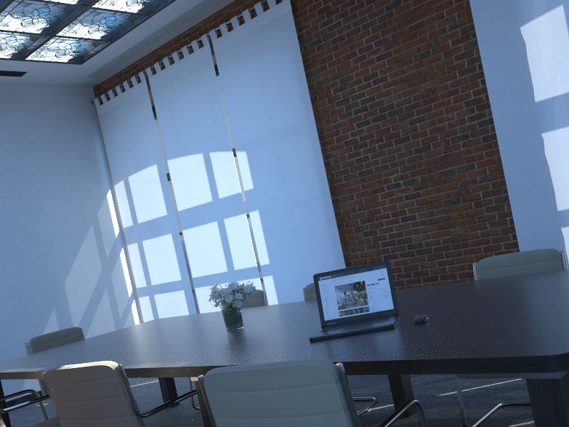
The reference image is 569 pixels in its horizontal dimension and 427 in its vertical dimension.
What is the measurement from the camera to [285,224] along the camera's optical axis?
23.1 ft

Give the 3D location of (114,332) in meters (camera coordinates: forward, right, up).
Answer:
(5.57, -1.49, -1.04)

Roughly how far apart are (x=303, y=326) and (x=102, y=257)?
6.07 m

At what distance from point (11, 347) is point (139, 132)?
316cm

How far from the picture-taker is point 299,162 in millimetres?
6814

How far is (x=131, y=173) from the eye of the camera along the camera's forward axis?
8842 millimetres

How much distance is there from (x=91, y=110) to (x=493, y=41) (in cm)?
592

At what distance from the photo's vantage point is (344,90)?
6428 millimetres

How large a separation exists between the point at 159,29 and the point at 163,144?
141 cm

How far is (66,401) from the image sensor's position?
3.03 m

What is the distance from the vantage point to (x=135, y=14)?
7119mm

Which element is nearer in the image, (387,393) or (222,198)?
(387,393)

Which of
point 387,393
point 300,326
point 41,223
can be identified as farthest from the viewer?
point 41,223

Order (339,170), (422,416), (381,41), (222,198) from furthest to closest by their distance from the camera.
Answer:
(222,198) > (339,170) > (381,41) > (422,416)

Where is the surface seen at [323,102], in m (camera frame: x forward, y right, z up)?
(6.62, 0.39, 1.12)

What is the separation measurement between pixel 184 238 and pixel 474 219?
154 inches

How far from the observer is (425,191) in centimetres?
594

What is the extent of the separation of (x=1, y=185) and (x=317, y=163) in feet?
13.5

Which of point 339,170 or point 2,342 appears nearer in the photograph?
point 339,170

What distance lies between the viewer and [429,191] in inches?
233

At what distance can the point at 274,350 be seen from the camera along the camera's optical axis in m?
2.88

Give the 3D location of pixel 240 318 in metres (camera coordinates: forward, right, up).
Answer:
(3.93, -0.27, -0.65)

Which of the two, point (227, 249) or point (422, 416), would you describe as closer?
point (422, 416)
